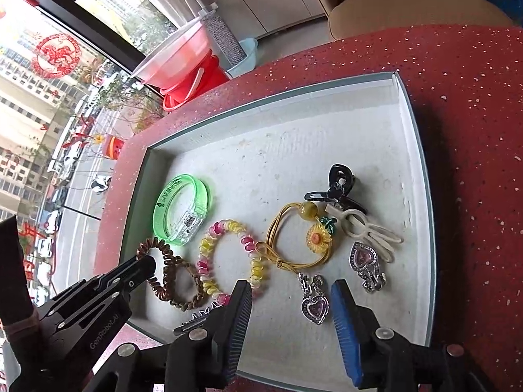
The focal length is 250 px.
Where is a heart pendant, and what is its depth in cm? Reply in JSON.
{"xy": [315, 307], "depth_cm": 15.7}
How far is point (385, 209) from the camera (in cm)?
15.7
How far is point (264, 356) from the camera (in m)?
0.166
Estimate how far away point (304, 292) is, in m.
0.163
